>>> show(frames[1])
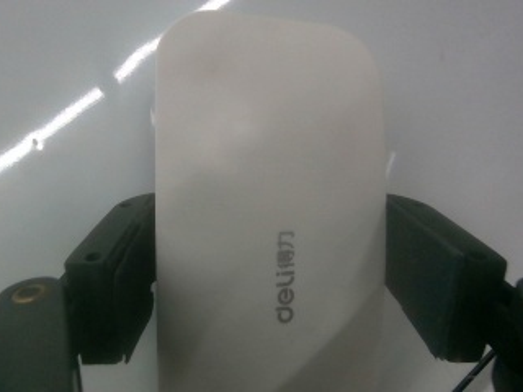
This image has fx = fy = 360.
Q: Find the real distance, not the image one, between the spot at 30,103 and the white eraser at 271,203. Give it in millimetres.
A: Approximately 109 millimetres.
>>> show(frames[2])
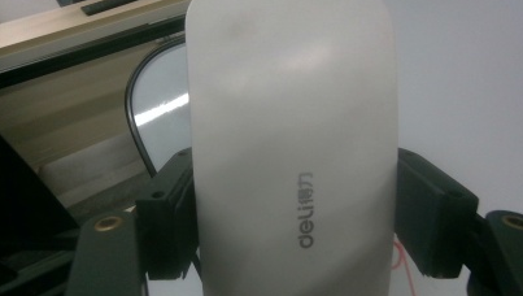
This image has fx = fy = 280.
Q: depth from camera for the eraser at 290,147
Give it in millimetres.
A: The depth is 78 millimetres.
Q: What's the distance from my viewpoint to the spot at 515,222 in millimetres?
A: That's 62 millimetres.
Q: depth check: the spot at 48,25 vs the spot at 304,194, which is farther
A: The spot at 48,25 sits farther back.
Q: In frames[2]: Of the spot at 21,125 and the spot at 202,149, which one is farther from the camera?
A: Probably the spot at 21,125.
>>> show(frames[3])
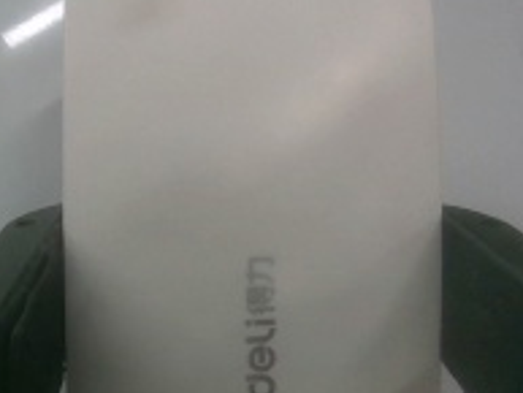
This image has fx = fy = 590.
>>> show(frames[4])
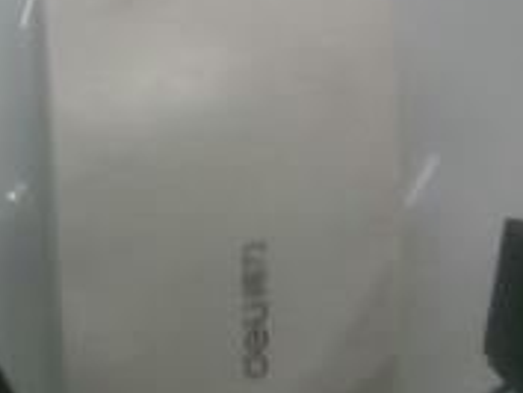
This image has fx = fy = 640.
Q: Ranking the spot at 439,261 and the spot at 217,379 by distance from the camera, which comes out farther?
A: Probably the spot at 439,261.
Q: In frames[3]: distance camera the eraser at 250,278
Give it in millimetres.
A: Its depth is about 91 millimetres.
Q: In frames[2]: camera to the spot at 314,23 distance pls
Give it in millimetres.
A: That's 76 millimetres.
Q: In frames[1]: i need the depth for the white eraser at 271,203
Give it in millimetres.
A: About 91 millimetres from the camera.
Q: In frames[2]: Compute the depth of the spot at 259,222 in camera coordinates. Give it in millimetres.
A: Somewhere near 80 millimetres.
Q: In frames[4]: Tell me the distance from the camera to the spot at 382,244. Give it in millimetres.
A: I'd estimate 114 millimetres.
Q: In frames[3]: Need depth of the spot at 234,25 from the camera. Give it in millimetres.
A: I'd estimate 94 millimetres.
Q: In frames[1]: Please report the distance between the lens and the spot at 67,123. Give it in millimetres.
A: 135 millimetres from the camera.
